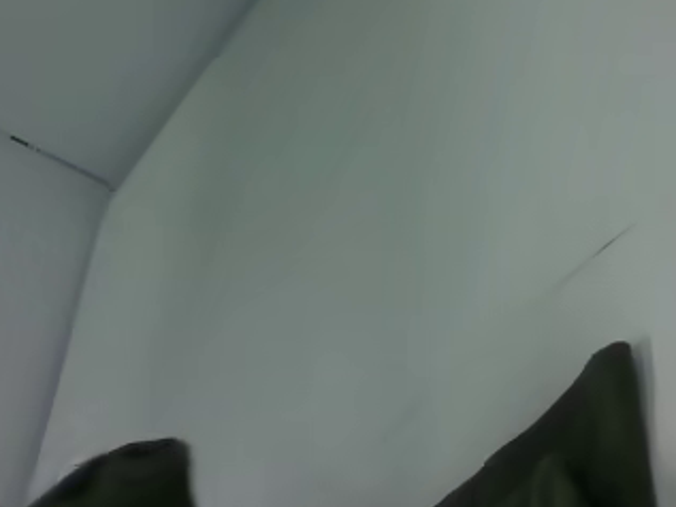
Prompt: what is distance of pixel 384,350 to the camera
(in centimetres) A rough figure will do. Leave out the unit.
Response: 60

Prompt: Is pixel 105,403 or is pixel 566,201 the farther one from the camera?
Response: pixel 105,403

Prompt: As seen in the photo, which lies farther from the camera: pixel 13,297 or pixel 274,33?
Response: pixel 13,297

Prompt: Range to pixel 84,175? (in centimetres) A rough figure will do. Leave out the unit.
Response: 132

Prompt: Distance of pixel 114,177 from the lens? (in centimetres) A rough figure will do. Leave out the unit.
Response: 132

